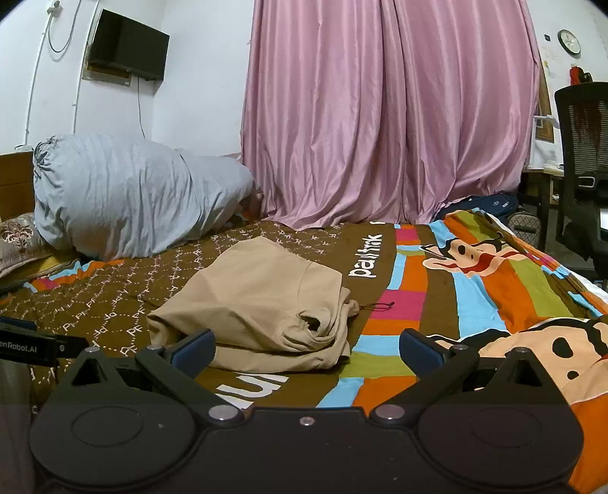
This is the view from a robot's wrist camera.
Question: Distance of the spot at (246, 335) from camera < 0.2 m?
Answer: No

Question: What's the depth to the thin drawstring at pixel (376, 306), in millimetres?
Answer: 511

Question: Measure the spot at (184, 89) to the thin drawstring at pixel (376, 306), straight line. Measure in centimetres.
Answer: 196.5

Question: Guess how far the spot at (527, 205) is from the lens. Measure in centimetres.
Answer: 106.8

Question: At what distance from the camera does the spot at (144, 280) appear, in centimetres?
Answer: 66.1

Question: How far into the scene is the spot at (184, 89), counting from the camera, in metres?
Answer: 1.585

